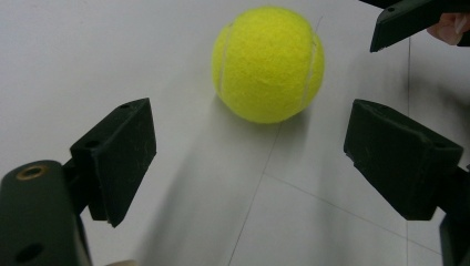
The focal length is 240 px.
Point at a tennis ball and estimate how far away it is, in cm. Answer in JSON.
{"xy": [268, 67], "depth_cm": 11.6}
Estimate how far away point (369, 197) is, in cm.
15.1
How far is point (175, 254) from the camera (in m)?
0.117
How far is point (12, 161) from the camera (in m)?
0.126
